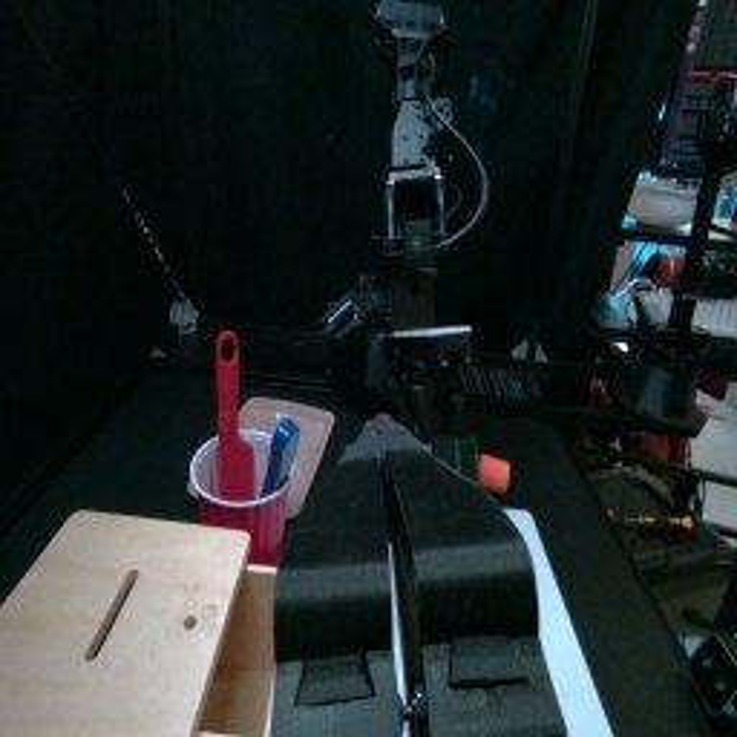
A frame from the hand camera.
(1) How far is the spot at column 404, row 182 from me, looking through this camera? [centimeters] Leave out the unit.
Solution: 44.4
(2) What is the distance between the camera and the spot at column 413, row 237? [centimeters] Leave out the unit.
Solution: 43.2
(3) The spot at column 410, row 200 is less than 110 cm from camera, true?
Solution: Yes
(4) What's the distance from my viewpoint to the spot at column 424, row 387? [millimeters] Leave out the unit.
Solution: 449
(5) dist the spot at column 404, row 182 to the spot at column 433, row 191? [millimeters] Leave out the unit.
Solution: 30
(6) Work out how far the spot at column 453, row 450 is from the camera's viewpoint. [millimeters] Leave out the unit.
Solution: 507
